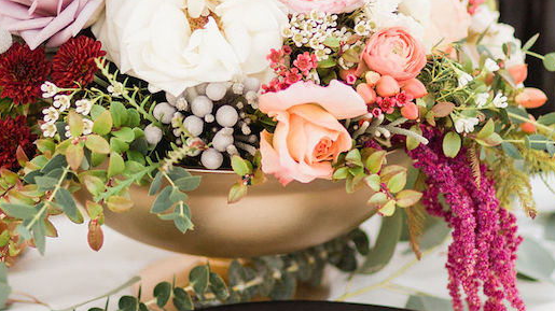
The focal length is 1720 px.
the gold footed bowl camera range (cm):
100.2
